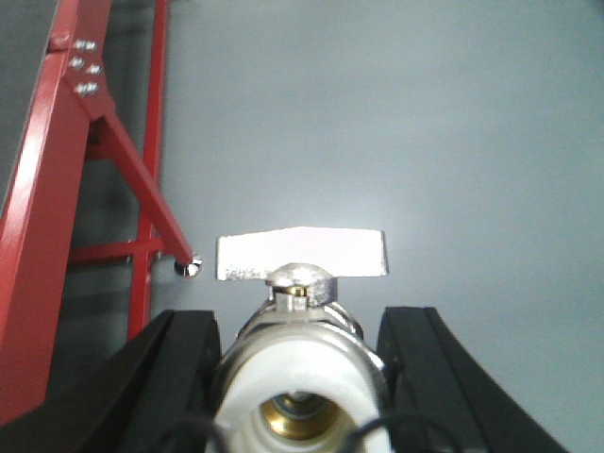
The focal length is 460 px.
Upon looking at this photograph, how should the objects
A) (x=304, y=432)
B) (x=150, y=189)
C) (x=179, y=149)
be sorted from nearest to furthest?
(x=304, y=432)
(x=150, y=189)
(x=179, y=149)

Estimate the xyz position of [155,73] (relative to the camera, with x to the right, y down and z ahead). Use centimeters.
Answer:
(-47.7, -46.6, 164.5)

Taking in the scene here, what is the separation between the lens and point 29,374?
493 millimetres

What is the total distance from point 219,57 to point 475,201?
3.380 ft

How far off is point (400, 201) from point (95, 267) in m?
0.905

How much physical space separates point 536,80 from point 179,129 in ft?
3.936

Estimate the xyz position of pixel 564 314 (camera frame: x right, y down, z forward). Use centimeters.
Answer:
(70.0, 27.9, 120.2)

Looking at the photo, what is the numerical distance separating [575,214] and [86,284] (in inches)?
54.58

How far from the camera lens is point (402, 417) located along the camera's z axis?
0.322 ft

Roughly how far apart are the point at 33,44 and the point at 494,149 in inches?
49.90

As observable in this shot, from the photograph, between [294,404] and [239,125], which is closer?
[294,404]

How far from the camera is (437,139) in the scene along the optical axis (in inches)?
58.24

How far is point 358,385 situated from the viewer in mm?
126

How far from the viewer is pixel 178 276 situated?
132.3cm

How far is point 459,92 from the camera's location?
1566 mm

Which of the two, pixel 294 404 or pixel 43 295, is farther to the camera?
pixel 43 295

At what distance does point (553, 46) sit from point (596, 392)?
113.6 cm

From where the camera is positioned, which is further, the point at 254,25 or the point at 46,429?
the point at 254,25

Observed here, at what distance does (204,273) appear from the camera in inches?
52.20

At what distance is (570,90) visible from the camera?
1.524 metres

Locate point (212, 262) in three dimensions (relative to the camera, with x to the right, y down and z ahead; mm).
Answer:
(-226, 165, 1346)

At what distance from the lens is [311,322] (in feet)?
0.543

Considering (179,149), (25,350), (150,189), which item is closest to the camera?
(25,350)
